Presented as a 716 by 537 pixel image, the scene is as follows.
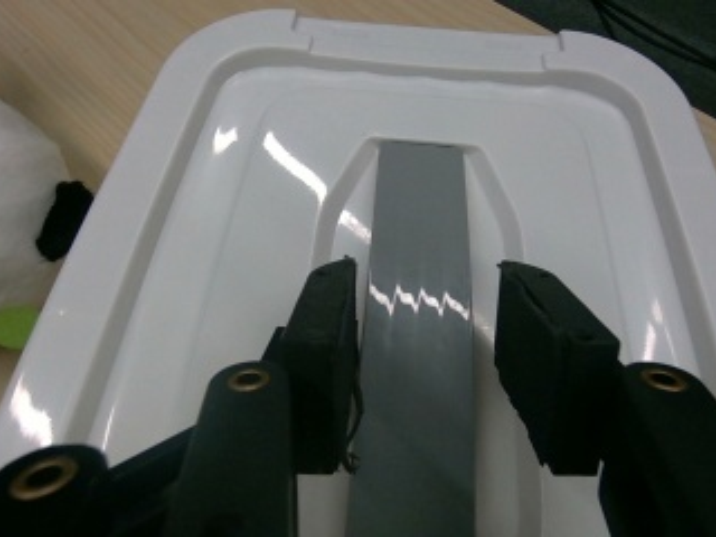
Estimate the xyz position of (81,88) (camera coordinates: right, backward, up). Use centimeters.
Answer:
(-18.9, -34.4, 12.4)

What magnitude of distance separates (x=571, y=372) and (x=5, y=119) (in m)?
0.26

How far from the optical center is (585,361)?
0.07 metres

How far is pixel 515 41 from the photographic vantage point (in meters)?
0.19

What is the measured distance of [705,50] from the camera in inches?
51.77

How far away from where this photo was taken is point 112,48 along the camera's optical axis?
36.4cm

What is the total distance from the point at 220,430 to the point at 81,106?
13.66 inches

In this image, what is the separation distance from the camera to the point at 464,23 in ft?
1.25

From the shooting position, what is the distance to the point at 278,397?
0.215ft

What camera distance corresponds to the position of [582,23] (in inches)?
54.47

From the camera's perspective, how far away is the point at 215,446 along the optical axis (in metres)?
0.06

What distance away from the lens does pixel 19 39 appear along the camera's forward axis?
0.37m

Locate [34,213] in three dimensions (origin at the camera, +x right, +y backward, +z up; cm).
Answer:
(-14.5, -22.6, 2.5)

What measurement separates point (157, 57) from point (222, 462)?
0.37 m

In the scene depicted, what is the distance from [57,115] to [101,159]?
0.181 feet

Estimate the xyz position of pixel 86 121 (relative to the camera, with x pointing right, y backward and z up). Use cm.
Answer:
(-17.8, -32.8, 9.6)
